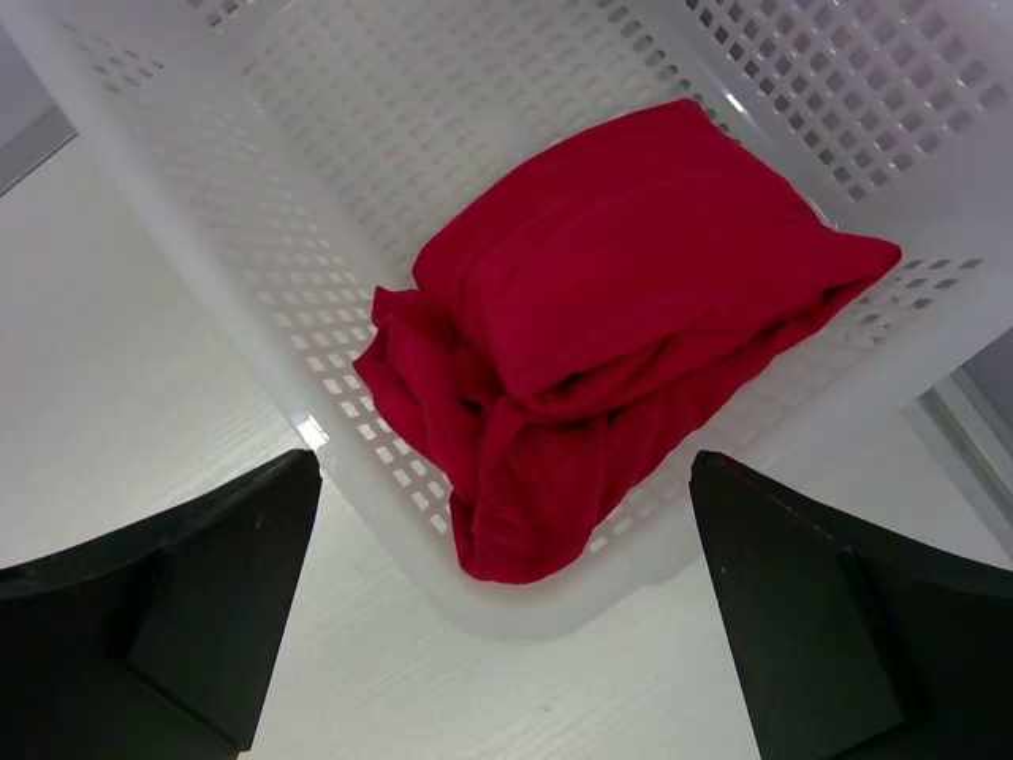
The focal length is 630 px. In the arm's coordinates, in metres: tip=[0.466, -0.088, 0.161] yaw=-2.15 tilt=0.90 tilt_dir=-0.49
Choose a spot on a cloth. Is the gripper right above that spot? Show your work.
Cloth: pixel (627, 277)
Spot straight below the gripper: (525, 444)
Gap right in the image ≈ 0.036 m
Gap up in the image ≈ 0.060 m
Image right, in the arm's axes = (cos(yaw), sin(yaw)) = (cos(-2.15), sin(-2.15)) = (-0.547, -0.837)
Image up, in the arm's axes = (-sin(yaw), cos(yaw)) = (0.837, -0.547)
Move = gap right × image right + gap up × image up = 0.036 × (-0.547, -0.837) + 0.060 × (0.837, -0.547) = (0.031, -0.063) m
Goal = tip + move = (0.466, -0.088) + (0.031, -0.063) = (0.497, -0.151) m
Distance to move = √(0.031² + (-0.063)²) = 0.070 m
Lined up (within 0.02 m)? 0.070 ≥ 0.02, so no
